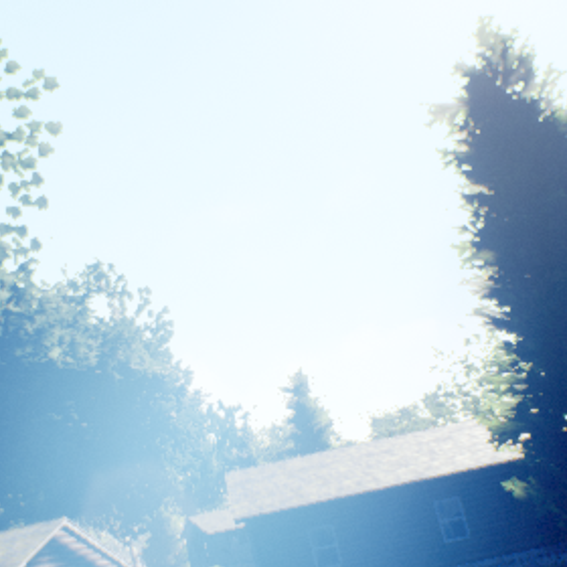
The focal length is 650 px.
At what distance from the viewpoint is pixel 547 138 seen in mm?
24334

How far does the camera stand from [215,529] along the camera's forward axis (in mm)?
66492

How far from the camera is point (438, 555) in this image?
24196 millimetres

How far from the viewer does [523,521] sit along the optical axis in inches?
981

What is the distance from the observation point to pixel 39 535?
68.2ft

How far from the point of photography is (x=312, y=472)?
88.9ft

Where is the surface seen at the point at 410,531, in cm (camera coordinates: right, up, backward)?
(476, -963, -2445)

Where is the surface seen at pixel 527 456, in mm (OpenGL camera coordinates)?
(8240, -6086, -22592)

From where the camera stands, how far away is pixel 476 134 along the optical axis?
26073 millimetres

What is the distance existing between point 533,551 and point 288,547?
9200 mm

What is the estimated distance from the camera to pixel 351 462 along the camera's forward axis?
2762 cm

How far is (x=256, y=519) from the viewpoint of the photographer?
79.3 feet

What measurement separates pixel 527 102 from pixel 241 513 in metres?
19.4

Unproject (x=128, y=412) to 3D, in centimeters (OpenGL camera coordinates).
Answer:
(-964, -805, -3840)
